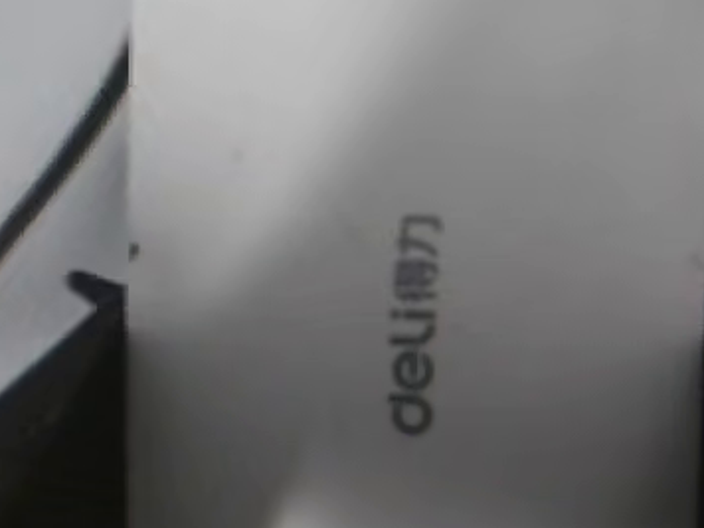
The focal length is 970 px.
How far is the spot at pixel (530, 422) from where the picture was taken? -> 9.9 centimeters
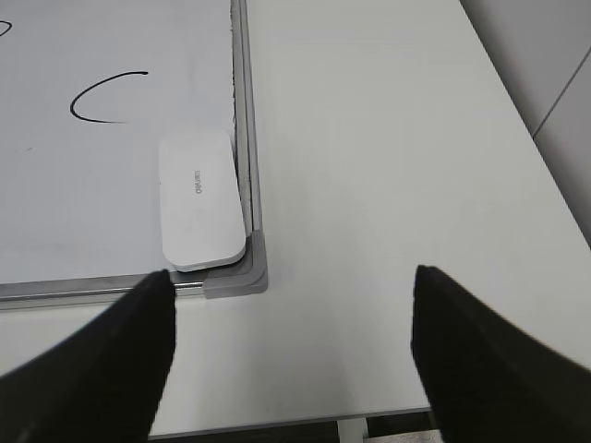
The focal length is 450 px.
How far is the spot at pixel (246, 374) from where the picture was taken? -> 30.7 centimeters
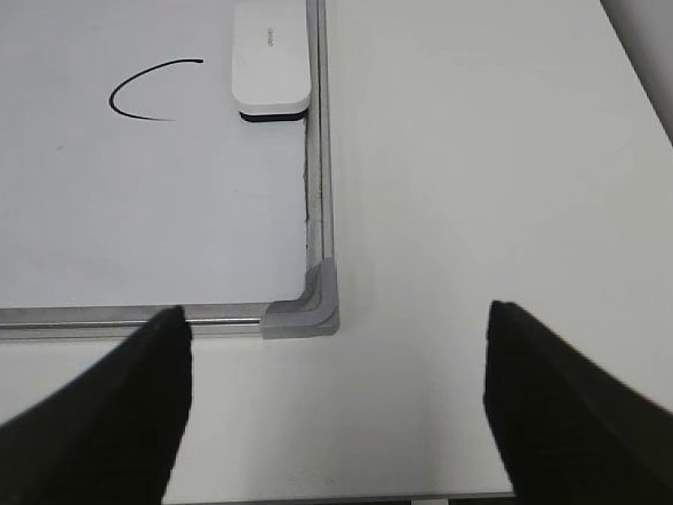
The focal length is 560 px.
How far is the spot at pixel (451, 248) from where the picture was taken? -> 38.4 centimeters
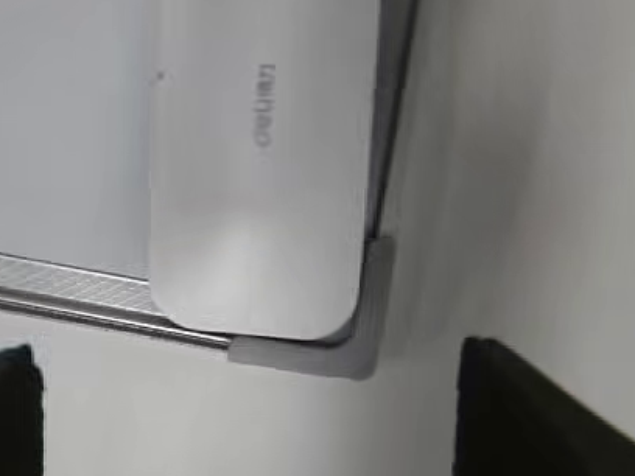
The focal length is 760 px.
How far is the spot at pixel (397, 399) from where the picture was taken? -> 26.3 centimeters
